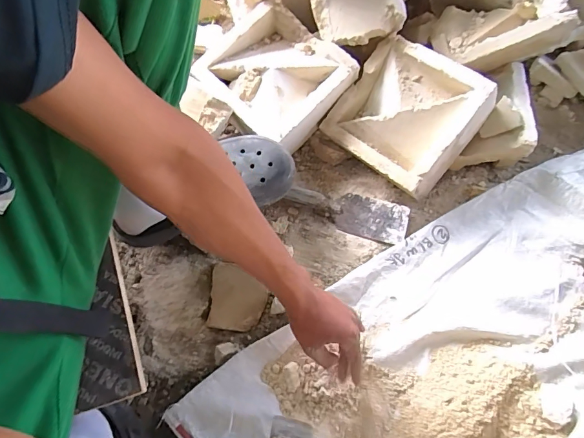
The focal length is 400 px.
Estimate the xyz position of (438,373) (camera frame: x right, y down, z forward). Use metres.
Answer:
(0.210, 0.222, 0.574)

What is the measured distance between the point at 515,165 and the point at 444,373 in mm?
391

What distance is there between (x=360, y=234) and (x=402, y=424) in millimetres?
278

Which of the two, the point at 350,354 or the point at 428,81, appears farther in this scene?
the point at 428,81

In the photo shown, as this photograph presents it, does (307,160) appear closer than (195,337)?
No

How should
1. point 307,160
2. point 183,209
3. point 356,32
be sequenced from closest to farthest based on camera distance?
point 183,209, point 356,32, point 307,160

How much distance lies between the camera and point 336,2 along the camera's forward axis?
2.115ft

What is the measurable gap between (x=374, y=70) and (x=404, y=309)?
393mm

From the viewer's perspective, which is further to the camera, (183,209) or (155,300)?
(155,300)

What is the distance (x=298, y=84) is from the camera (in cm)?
66.7

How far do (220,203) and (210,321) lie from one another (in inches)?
12.08

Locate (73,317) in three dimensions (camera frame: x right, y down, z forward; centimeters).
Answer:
(-20.5, 9.2, 37.3)

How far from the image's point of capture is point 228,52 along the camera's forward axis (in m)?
0.658

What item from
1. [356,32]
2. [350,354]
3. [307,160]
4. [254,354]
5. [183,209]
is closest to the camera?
[183,209]

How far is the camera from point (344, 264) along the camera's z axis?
632mm

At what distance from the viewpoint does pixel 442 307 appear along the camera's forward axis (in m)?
0.607

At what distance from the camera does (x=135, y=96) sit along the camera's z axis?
0.895 feet

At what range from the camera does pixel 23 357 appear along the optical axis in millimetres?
339

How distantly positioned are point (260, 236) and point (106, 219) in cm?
16.3

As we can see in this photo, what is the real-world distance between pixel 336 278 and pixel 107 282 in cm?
32.5

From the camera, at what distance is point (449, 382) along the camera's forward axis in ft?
1.852

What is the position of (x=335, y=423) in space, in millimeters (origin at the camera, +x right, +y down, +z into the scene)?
(61, 285, 557)

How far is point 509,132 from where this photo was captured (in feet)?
2.161
